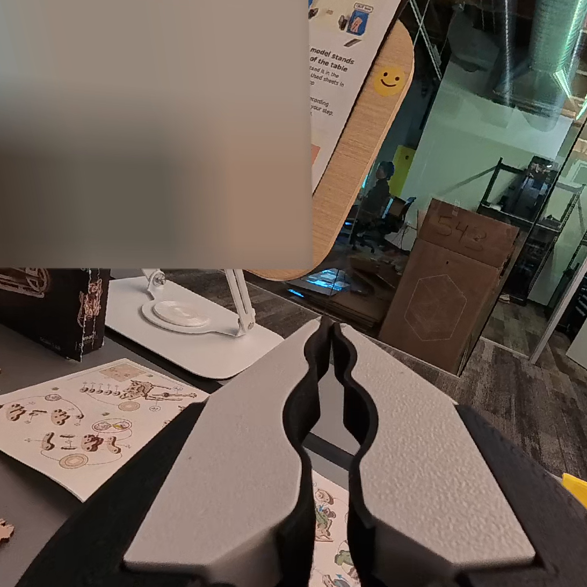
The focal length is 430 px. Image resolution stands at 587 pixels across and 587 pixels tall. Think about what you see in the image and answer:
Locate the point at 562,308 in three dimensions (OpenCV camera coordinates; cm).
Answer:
(223.7, 14.8, 339.1)

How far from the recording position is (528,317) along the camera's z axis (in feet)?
13.641

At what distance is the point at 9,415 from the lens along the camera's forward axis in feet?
1.004

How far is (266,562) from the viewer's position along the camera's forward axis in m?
0.064

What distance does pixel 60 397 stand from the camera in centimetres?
33.5

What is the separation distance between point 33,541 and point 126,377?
0.166 m

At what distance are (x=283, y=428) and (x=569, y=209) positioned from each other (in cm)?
396.9

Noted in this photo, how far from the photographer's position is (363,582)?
0.780ft

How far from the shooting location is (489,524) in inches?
2.42

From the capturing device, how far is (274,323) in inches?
103.38

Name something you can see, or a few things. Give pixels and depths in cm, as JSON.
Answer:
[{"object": "dark box", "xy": [34, 310], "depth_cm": 39.2}]

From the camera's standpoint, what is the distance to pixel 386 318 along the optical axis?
2829 mm

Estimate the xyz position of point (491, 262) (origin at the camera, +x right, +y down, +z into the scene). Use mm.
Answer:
(1156, -155, 2454)
